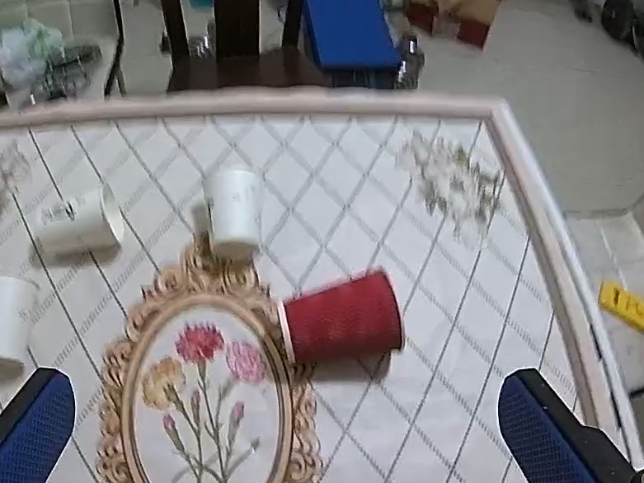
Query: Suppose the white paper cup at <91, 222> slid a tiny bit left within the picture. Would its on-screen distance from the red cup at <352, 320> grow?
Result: yes
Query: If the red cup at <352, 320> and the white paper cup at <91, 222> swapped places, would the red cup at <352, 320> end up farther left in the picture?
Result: yes
